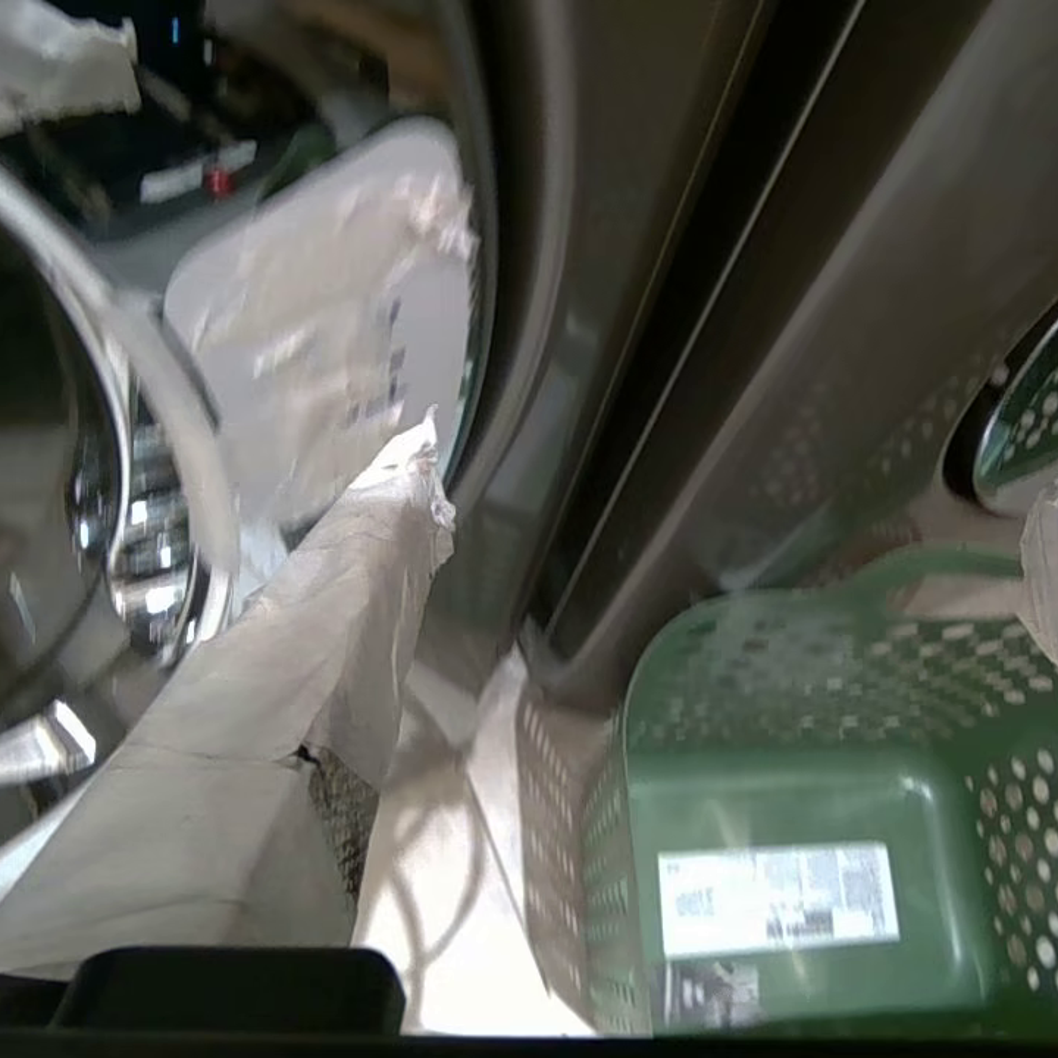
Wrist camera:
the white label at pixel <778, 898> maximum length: 0.189 meters
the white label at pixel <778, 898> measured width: 0.075 meters
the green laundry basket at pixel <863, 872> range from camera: 0.761 meters
